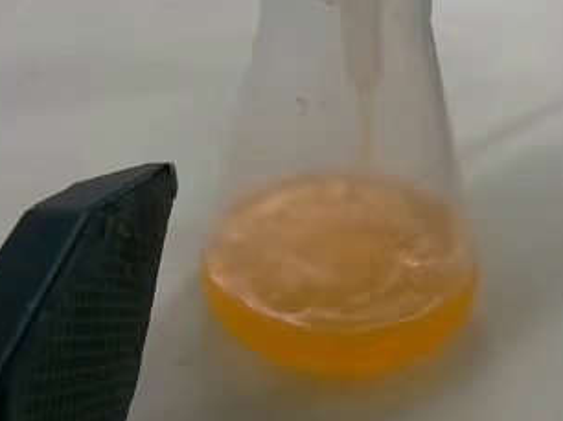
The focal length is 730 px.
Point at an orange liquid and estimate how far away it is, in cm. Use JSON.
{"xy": [363, 293], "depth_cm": 21.1}
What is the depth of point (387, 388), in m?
0.201
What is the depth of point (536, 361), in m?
0.211
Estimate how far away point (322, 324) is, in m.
0.201
